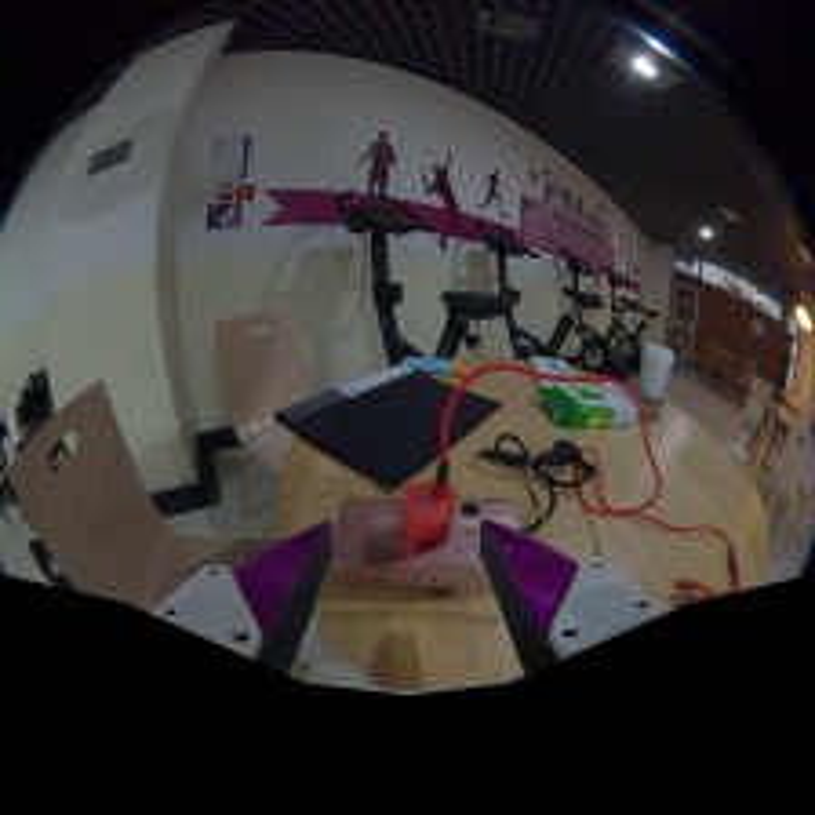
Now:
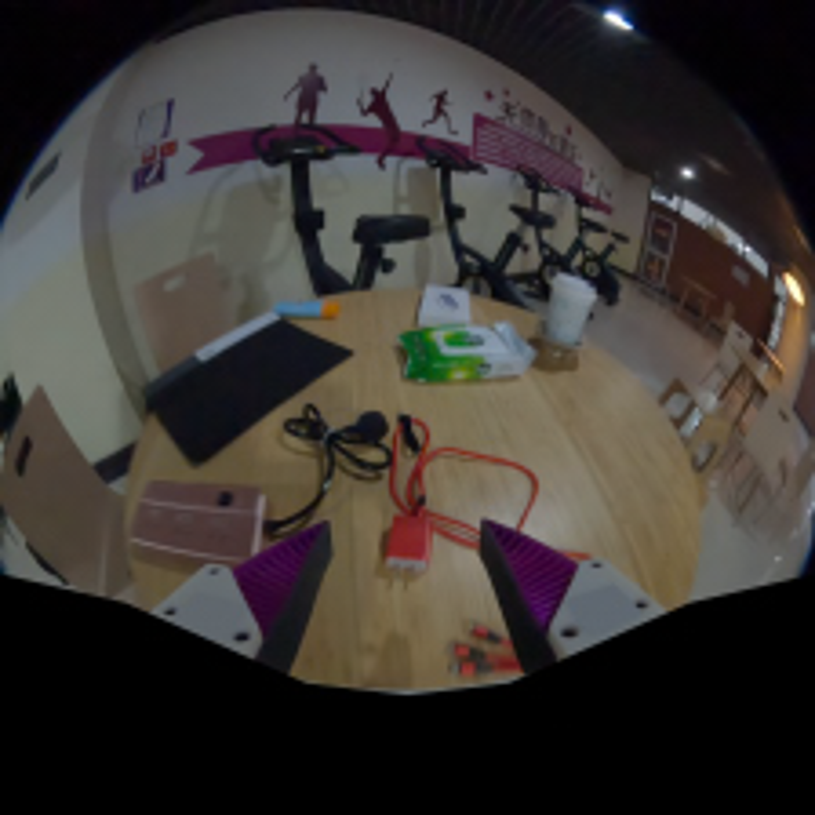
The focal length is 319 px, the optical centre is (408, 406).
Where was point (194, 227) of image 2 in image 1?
[267, 282]
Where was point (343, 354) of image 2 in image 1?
[493, 404]
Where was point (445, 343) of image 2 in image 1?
[580, 397]
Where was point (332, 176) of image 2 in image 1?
[400, 253]
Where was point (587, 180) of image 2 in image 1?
[617, 258]
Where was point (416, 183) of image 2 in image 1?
[473, 267]
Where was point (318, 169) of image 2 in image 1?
[392, 242]
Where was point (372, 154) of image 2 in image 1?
[436, 234]
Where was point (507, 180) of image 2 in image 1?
[550, 264]
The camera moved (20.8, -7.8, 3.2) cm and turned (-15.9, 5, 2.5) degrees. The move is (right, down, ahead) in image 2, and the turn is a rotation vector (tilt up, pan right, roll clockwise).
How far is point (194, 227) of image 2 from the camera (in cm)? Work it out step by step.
Match in image 1: (267, 282)
Lens distortion: too large to triangulate
Estimated depth ≈ 120.5 cm
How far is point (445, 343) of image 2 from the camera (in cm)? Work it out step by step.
Match in image 1: (580, 397)
Lens distortion: too large to triangulate
Estimated depth ≈ 49.3 cm
